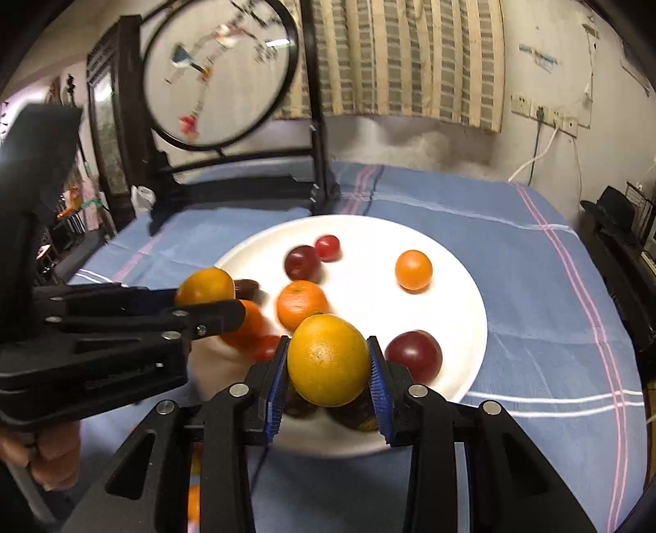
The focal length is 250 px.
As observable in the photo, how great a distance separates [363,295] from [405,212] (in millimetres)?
191

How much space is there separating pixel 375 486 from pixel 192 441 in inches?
4.87

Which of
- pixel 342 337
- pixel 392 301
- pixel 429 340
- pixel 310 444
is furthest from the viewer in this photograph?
pixel 392 301

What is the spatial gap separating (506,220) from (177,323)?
450 millimetres

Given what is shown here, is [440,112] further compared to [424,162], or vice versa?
[424,162]

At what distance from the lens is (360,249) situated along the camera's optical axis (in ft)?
0.942

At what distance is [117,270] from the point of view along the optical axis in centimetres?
31.8

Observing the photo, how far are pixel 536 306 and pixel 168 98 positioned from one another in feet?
1.988

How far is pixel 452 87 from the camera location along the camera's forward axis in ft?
1.783

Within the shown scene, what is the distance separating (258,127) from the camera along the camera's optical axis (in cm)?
31.3

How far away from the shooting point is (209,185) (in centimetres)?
39.7

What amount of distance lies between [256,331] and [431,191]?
0.396 metres

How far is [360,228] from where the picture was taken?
0.963 ft

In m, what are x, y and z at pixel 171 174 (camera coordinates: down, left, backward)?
(-0.205, 0.307, -0.392)

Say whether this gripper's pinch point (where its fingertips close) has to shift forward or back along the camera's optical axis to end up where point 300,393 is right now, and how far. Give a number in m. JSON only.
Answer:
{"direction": "back", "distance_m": 0.032}

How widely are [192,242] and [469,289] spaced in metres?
0.376

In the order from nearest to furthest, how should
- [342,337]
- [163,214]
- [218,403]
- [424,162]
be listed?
1. [218,403]
2. [342,337]
3. [163,214]
4. [424,162]

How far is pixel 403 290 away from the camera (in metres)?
0.243

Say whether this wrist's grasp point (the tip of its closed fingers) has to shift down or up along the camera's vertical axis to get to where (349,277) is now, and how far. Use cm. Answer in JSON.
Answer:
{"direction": "up", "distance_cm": 3.8}

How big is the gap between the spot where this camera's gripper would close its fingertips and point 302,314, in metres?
0.066

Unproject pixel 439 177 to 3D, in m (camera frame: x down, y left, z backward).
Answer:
(-0.217, -0.234, -0.471)

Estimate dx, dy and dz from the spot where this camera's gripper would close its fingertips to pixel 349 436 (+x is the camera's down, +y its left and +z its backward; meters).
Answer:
(0.059, -0.011, -0.002)

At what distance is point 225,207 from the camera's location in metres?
0.429

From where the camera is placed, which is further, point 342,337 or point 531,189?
point 531,189

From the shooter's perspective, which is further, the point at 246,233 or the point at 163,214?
the point at 163,214

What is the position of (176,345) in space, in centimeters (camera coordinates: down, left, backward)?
(2.2, 5.0, -6.9)

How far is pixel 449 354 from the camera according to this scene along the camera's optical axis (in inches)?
6.98
